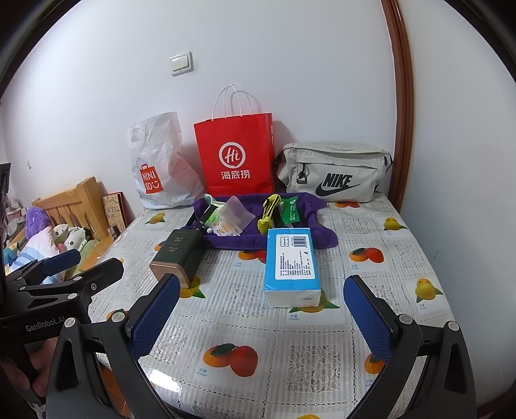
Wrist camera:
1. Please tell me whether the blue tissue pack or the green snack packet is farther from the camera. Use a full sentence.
When the blue tissue pack and the green snack packet are compared by camera distance, the farther is the green snack packet.
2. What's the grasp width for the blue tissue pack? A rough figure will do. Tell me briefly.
The blue tissue pack has a width of 9 cm.
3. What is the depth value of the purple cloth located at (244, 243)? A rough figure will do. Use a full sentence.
Measured from the camera, the purple cloth located at (244, 243) is 44 cm away.
